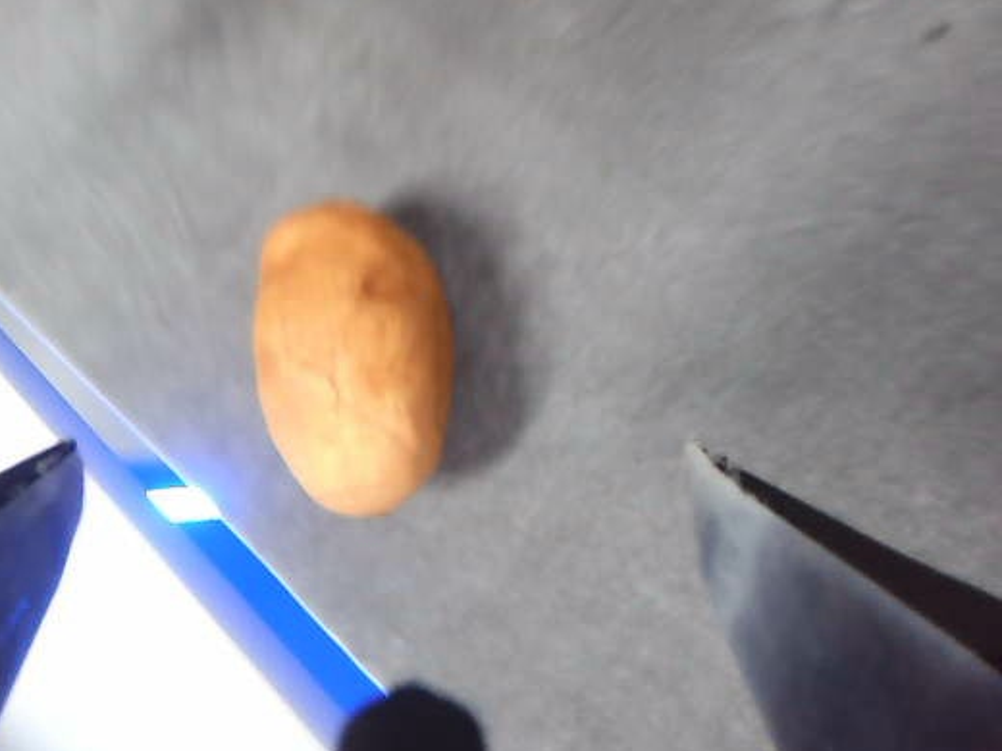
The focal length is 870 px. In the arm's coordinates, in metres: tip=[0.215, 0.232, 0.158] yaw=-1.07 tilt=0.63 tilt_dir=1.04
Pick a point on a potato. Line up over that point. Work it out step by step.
Potato: pixel (353, 330)
Going straight down, the gripper lands at: (561, 455)
Offset right in the image ≈ -0.048 m
Offset up in the image ≈ 0.034 m
Image right, in the arm's axes = (cos(yaw), sin(yaw)) = (cos(-1.07), sin(-1.07)) = (0.480, -0.877)
Image up, in the arm's axes = (-sin(yaw), cos(yaw)) = (0.877, 0.480)
Move = offset right * image right + offset up * image up = -0.048 * (0.480, -0.877) + 0.034 * (0.877, 0.480) = (0.007, 0.058) m
New position = tip + move = (0.215, 0.232) + (0.007, 0.058) = (0.222, 0.290) m
Distance to move = sqrt(0.007^2 + 0.058^2) = 0.058 m
Lined up to begin with (within 0.02 m)? 0.058 >= 0.02, so no
